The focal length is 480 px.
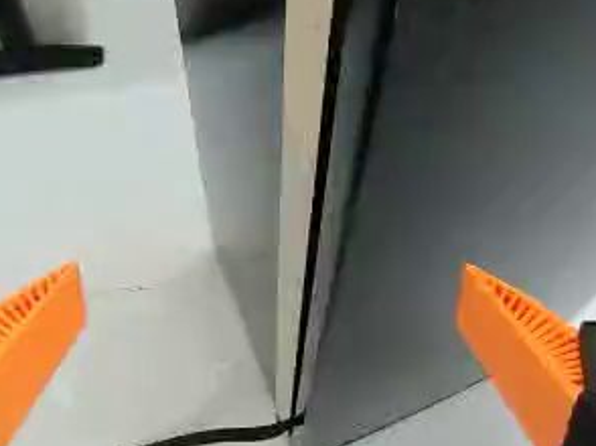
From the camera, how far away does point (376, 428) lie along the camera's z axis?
0.774 m

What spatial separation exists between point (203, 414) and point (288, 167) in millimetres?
580

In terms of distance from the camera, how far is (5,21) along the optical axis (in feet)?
3.713

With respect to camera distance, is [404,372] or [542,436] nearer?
[542,436]

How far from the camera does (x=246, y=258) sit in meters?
0.638

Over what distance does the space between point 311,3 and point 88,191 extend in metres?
0.940

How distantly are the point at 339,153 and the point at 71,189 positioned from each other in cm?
94.3

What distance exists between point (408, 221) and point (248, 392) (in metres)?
0.601

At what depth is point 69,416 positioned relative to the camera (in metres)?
0.781

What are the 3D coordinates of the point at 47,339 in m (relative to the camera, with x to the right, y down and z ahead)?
(-0.080, 0.037, 0.157)

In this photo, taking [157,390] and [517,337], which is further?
[157,390]

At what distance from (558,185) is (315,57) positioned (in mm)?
218

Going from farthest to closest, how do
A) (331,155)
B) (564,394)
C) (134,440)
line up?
(134,440), (331,155), (564,394)

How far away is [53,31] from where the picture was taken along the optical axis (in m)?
1.260

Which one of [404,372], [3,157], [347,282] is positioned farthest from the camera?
[3,157]

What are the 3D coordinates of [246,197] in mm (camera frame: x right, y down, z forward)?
(-56, -28, 514)

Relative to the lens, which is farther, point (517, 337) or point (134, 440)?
point (134, 440)

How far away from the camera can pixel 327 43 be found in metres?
0.224

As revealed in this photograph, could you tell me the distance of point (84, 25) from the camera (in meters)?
1.326

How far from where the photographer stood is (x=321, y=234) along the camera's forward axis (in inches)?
12.83

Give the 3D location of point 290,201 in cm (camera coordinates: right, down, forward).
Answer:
(-0.6, -1.7, 36.4)

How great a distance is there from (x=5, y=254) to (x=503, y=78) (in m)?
0.992

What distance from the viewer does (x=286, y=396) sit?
2.184ft
